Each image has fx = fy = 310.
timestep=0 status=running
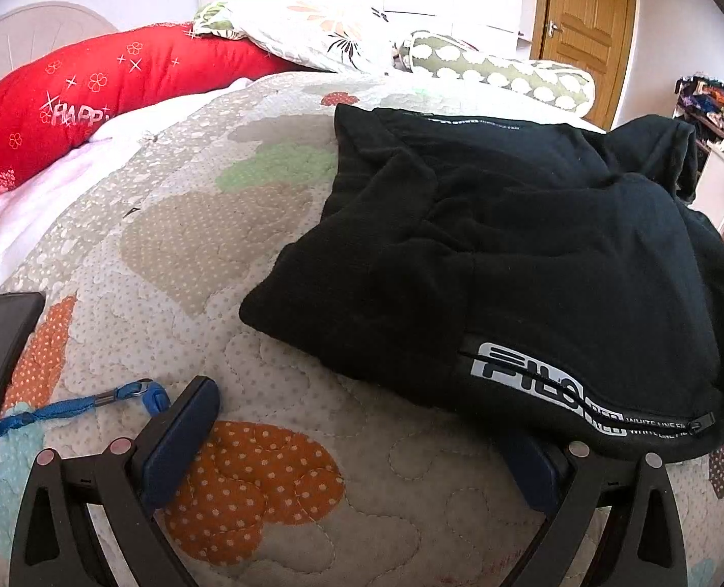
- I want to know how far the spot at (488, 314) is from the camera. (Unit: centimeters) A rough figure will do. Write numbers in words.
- Nine centimetres
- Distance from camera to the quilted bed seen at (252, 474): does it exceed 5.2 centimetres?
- Yes
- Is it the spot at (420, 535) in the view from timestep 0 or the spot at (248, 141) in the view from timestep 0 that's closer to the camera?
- The spot at (420, 535) in the view from timestep 0
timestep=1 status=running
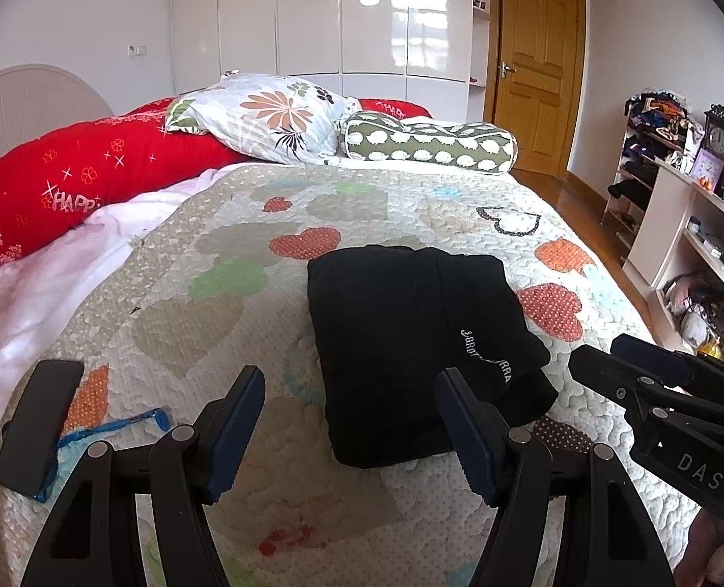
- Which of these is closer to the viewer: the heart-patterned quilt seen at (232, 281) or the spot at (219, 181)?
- The heart-patterned quilt seen at (232, 281)
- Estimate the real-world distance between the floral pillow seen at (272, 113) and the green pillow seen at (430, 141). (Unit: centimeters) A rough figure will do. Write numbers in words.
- Thirty-six centimetres
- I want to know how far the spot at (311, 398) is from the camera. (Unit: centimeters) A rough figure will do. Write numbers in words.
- Twenty-two centimetres
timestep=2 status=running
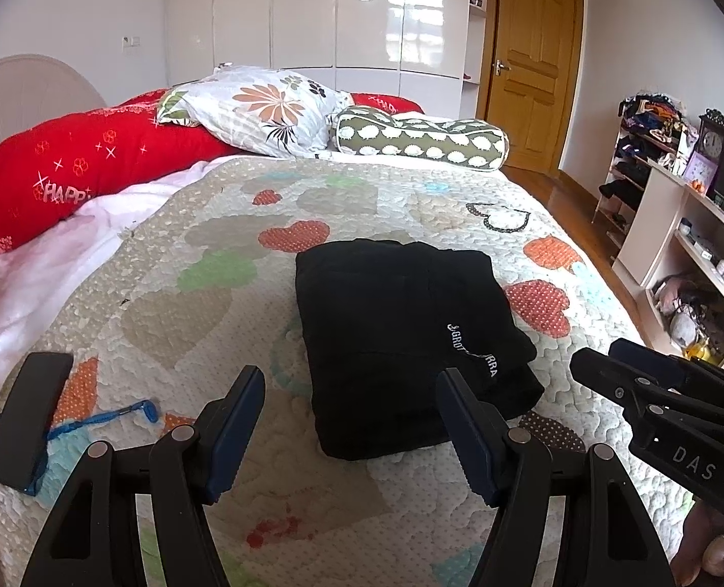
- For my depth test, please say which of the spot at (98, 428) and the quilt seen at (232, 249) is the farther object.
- The quilt seen at (232, 249)
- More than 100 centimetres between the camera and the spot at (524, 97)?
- Yes
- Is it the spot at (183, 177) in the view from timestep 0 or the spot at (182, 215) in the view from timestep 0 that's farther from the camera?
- The spot at (183, 177) in the view from timestep 0
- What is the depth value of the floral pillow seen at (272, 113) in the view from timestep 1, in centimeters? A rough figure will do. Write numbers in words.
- Sixty-two centimetres
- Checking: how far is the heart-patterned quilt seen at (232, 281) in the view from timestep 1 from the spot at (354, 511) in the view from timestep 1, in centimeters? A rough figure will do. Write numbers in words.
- Twenty-seven centimetres
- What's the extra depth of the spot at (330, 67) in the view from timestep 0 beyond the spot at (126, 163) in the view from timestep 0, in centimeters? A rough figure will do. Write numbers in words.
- Twenty-four centimetres
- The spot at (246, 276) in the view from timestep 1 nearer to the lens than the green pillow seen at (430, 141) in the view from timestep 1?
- Yes
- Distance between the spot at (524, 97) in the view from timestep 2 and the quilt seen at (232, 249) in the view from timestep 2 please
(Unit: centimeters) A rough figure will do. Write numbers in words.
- Two hundred ninety-seven centimetres
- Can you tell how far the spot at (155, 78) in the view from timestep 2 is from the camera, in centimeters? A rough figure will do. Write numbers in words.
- One hundred forty-seven centimetres
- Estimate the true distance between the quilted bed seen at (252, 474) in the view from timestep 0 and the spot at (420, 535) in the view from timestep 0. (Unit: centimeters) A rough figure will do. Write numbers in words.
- Five centimetres
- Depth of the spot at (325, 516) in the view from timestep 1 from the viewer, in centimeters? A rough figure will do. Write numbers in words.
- Fifteen centimetres
